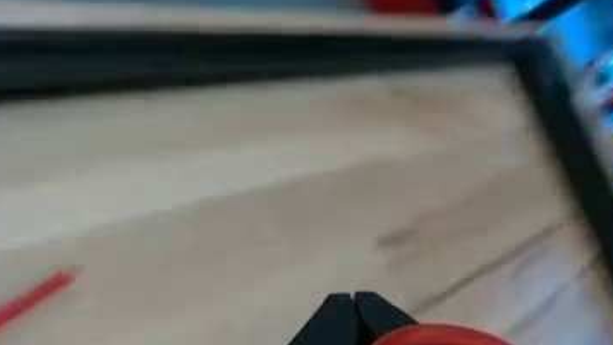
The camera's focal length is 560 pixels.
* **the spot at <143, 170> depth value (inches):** 9.1
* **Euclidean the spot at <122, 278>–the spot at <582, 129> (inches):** 18.1
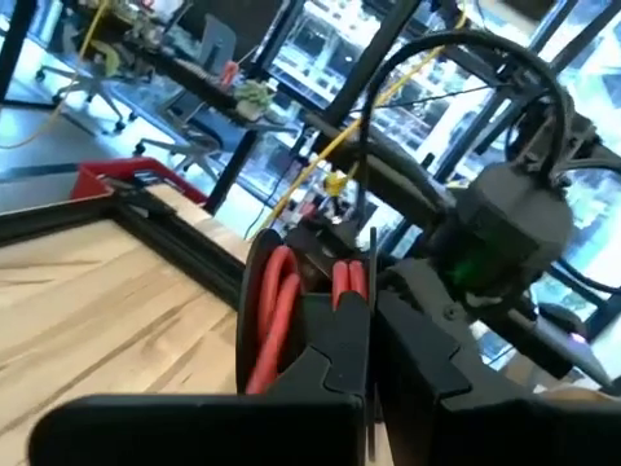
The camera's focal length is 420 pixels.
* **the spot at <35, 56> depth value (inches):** 121.1
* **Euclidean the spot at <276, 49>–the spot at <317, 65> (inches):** 12.6
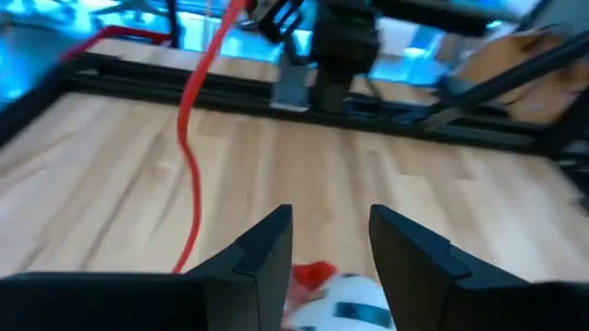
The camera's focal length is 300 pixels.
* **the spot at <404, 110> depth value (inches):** 18.3
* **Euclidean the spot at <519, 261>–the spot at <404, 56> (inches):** 114.9
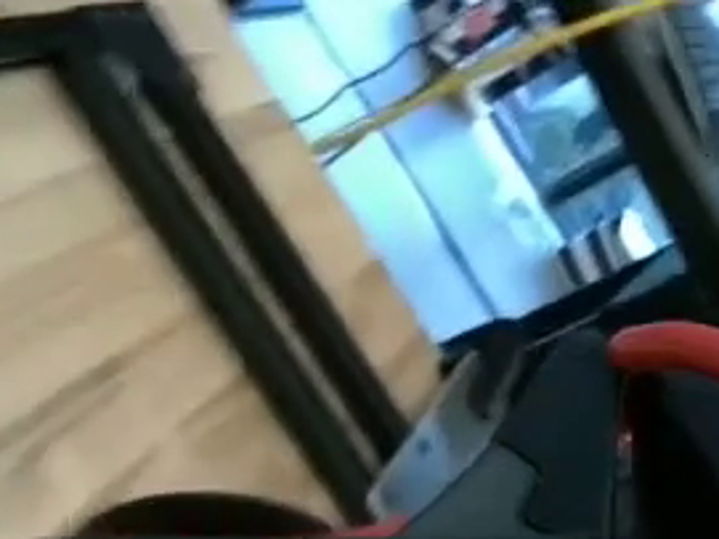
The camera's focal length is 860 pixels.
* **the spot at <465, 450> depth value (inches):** 22.1
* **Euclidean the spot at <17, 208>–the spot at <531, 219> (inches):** 109.4
